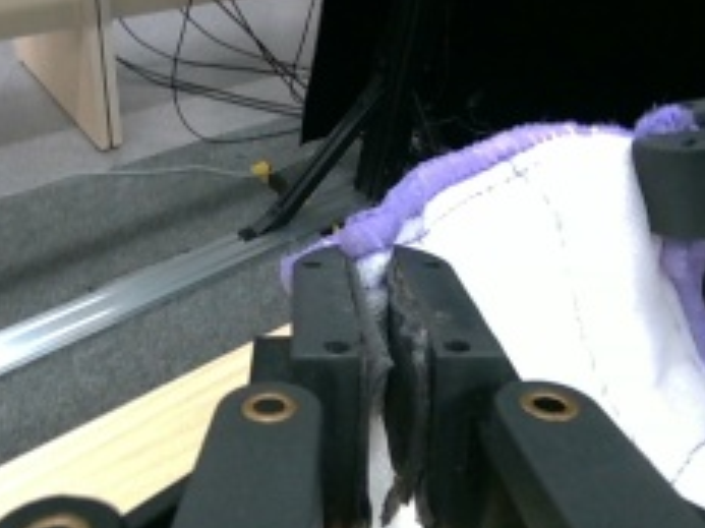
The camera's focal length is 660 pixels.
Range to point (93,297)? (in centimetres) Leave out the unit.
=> 122.9
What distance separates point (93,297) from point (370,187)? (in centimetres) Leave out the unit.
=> 66.1
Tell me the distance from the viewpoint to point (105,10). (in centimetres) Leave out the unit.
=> 136.3
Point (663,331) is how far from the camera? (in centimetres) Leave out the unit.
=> 16.4
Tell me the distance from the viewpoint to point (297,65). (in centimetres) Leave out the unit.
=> 192.4
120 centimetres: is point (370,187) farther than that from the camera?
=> yep
